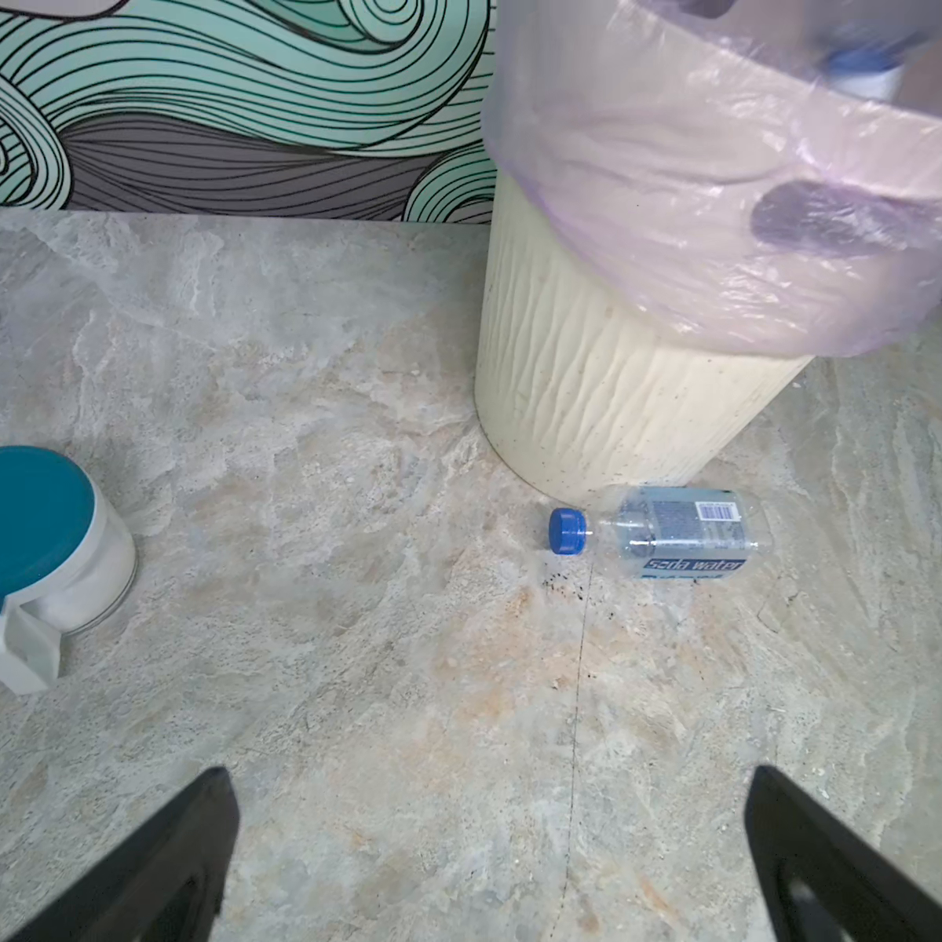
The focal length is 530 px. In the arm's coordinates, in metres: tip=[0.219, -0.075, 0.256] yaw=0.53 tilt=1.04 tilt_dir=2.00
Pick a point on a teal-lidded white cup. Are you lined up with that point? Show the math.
Teal-lidded white cup: pixel (1, 531)
Going straight down, the gripper lands at: (416, 832)
Gap right in the picture ≈ -0.226 m
Gap up in the picture ≈ 0.125 m
Picture right, in the arm's axes = (cos(yaw), sin(yaw)) = (cos(0.53), sin(0.53)) = (0.863, 0.506)
Picture up, in the arm's axes = (-sin(yaw), cos(yaw)) = (-0.506, 0.863)
Move = gap right × picture right + gap up × picture up = -0.226 × (0.863, 0.506) + 0.125 × (-0.506, 0.863) = (-0.258, -0.006) m
Goal = tip + move = (0.219, -0.075) + (-0.258, -0.006) = (-0.039, -0.081) m
Distance to move = √((-0.258)² + (-0.006)²) = 0.258 m
Lined up (within 0.02 m)? 0.258 ≥ 0.02, so no
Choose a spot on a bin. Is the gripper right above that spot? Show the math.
Bin: pixel (604, 391)
Going straight down, the gripper lands at: (416, 832)
Gap right in the picture ≈ 0.095 m
Gap up in the picture ≈ 0.212 m
Picture right, in the arm's axes = (cos(yaw), sin(yaw)) = (cos(0.53), sin(0.53)) = (0.863, 0.506)
Picture up, in the arm's axes = (-sin(yaw), cos(yaw)) = (-0.506, 0.863)
Move = gap right × picture right + gap up × picture up = 0.095 × (0.863, 0.506) + 0.212 × (-0.506, 0.863) = (-0.025, 0.231) m
Goal = tip + move = (0.219, -0.075) + (-0.025, 0.231) = (0.194, 0.156) m
Distance to move = √((-0.025)² + 0.231²) = 0.232 m
Lined up (within 0.02 m)? 0.232 ≥ 0.02, so no
